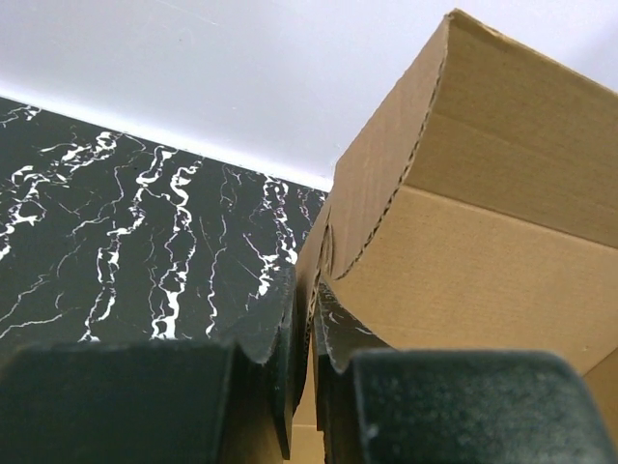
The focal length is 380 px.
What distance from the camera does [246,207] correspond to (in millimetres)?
508

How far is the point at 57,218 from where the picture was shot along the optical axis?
0.367 m

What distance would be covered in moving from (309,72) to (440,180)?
43.2cm

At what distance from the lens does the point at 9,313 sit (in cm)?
28.4

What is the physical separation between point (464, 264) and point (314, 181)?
46.7 centimetres

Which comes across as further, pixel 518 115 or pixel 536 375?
pixel 518 115

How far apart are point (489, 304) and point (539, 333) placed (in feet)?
0.169

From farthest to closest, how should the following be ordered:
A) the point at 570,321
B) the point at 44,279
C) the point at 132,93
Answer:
the point at 132,93, the point at 44,279, the point at 570,321

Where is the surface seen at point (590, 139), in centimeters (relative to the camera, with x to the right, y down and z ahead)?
(10.8, -3.7, 14.4)

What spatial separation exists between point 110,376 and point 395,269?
0.494 feet

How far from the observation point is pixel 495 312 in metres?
0.200

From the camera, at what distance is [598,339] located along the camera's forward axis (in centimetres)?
23.8

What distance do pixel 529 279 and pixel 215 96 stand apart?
1.560ft

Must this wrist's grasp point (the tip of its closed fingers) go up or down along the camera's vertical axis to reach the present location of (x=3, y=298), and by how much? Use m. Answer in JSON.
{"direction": "down", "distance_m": 0.030}

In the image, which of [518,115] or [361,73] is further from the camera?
[361,73]

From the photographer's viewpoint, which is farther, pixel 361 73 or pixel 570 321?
pixel 361 73

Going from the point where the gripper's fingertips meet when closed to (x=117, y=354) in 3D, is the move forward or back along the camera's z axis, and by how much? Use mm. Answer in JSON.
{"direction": "back", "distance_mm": 115}

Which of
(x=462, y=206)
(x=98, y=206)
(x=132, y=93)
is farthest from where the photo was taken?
(x=132, y=93)

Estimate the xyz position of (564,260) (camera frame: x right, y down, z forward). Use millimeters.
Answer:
(129, 13, 189)

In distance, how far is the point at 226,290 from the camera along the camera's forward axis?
38.7 centimetres

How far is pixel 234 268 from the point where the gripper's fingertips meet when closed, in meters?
0.277

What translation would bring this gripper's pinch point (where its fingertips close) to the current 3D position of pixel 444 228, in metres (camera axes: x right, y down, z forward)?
(0.061, -0.022, 0.016)

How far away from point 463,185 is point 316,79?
434 millimetres

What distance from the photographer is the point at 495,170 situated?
5.90 inches

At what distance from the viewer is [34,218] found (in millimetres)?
357

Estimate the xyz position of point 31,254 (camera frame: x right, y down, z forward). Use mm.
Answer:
(-246, 17, 328)

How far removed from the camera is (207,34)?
18.89 inches
